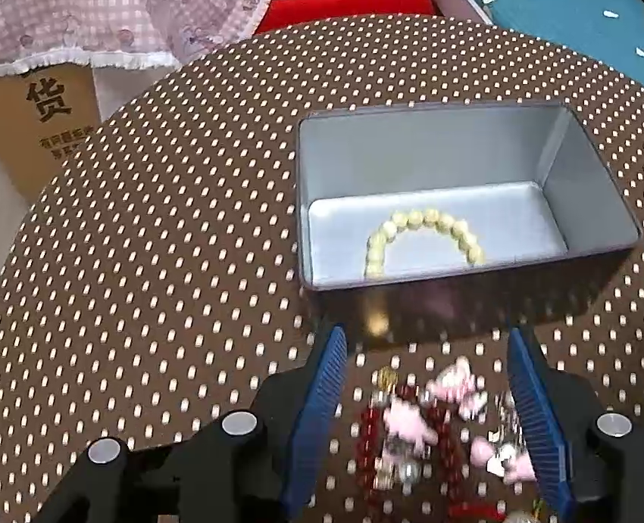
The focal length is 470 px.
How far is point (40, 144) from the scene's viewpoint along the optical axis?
0.93m

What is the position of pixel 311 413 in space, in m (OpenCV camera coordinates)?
(-0.003, 0.031, 0.093)

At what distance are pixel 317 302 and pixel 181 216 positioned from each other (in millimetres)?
140

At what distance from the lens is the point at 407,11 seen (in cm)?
115.8

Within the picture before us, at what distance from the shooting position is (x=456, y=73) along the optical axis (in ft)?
1.10

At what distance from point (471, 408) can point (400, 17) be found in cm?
35.2

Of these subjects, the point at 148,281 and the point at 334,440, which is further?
the point at 148,281

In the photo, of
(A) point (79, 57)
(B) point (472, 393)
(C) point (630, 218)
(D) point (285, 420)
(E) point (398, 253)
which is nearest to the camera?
(D) point (285, 420)

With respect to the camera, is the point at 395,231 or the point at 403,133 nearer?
the point at 403,133

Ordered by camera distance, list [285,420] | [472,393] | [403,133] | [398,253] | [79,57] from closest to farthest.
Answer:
1. [285,420]
2. [472,393]
3. [403,133]
4. [398,253]
5. [79,57]

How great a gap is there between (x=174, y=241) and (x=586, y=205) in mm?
232

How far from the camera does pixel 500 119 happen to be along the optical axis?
0.22 meters

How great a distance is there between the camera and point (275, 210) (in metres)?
0.27

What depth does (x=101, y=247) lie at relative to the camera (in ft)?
0.89

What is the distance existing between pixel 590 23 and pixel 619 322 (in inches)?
39.96

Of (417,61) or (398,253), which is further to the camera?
(417,61)

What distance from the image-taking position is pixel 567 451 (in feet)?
0.23

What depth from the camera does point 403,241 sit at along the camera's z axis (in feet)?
0.81

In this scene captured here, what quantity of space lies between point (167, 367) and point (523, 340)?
0.594 ft

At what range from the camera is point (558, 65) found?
0.34 m

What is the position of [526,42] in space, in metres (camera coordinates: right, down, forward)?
(0.180, -0.200, 0.357)

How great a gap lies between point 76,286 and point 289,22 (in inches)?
43.96

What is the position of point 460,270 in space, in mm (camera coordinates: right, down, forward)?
(50, 4, 164)
